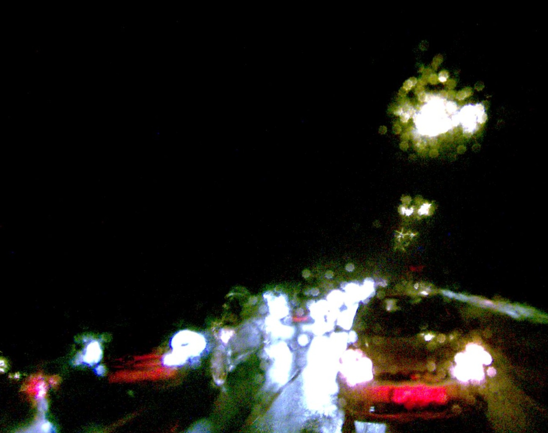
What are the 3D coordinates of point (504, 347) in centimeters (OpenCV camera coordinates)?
(510, 285, 823)

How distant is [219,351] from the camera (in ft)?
21.9

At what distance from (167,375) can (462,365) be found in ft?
13.1

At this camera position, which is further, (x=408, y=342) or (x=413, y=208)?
(x=413, y=208)

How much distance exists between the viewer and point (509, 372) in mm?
6129

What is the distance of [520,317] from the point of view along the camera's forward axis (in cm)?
928

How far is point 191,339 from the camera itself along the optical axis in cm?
631

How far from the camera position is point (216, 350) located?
6705 mm

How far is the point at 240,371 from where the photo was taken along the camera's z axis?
818 centimetres

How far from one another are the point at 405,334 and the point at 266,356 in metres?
4.16

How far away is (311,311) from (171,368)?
8.00 meters

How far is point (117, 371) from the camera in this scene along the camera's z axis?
5.91 meters

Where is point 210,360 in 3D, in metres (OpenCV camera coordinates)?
(-0.96, 2.14, 6.36)

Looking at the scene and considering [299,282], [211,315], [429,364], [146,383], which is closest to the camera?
[429,364]

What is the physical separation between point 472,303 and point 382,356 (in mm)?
12824

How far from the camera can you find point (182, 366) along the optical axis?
6.02 metres

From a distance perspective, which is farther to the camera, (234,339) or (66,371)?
(234,339)

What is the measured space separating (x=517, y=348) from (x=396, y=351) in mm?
5651

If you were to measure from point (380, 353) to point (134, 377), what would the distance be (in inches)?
137

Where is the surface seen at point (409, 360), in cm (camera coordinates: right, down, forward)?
(135, 145, 394)

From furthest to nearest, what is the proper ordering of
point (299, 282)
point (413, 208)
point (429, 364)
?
point (299, 282) > point (413, 208) > point (429, 364)

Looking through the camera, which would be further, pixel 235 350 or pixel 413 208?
pixel 413 208

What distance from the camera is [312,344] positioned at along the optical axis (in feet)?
36.5
